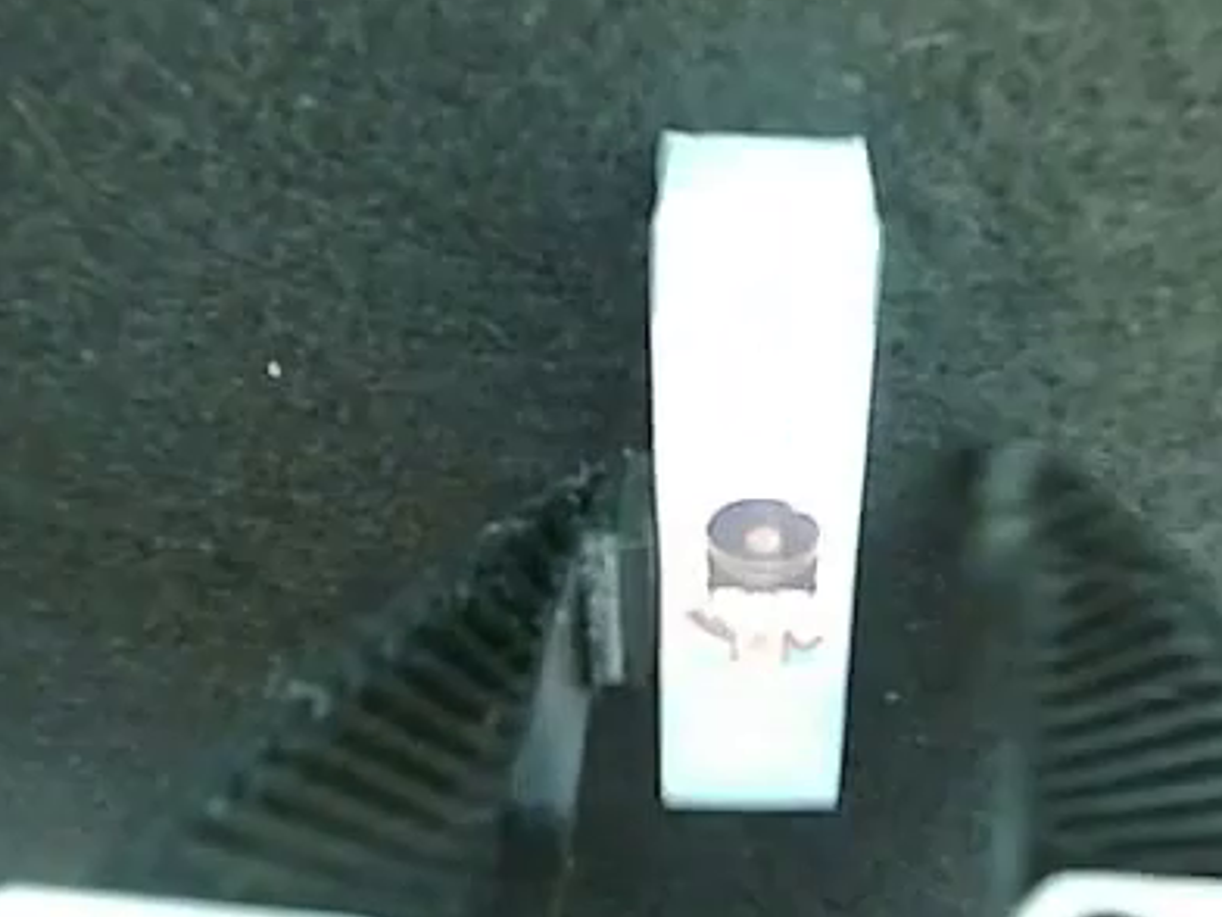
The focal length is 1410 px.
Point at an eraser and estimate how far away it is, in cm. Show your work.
Pixel: (765, 472)
Edge pixels: (653, 470), (865, 470)
Size in pixels = 865 − 653 = 212 px
Actual size ≈ 1.7 cm
Distance from the camera = focal length × actual size / size in pixels = 1410 × 1.7 / 212 = 11.3 cm
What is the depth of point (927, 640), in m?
0.143
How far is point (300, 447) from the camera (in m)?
0.135
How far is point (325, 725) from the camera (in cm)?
9.6
